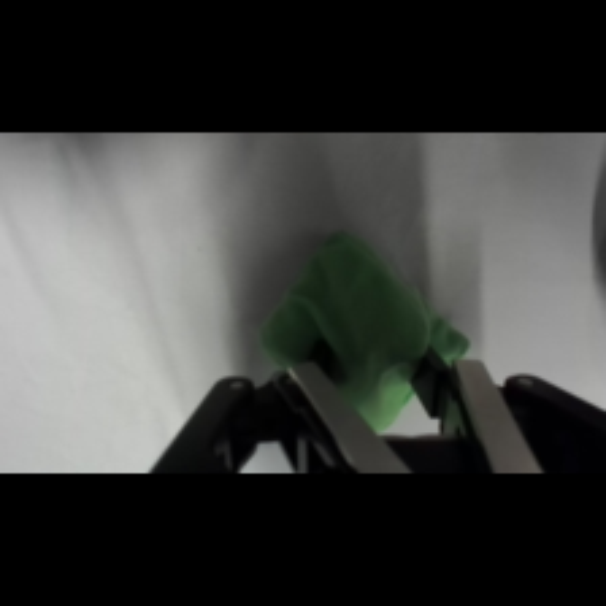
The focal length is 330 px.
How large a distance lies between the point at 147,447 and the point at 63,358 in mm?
72

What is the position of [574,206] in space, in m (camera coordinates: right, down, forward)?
(0.138, -0.051, 0.167)

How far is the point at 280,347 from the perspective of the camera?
5.60 inches

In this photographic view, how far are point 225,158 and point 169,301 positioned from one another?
0.080 metres

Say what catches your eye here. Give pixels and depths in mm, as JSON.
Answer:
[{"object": "green triangle", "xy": [358, 331], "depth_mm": 134}]

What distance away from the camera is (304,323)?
0.141 meters

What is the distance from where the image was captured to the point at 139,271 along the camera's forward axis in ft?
0.567

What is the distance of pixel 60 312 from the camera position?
7.02 inches

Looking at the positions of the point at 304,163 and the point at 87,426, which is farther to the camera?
the point at 87,426

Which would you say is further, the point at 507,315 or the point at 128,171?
the point at 507,315

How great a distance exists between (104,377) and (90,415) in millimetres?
28

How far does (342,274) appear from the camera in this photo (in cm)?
14.3

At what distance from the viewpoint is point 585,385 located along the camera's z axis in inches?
7.72

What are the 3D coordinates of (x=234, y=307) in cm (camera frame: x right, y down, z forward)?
(-3.8, 0.0, 17.9)

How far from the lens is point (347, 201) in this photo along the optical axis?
165mm

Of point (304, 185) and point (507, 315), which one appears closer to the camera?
point (304, 185)

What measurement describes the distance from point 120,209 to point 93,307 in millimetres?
56

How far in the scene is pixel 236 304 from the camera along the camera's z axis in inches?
7.03
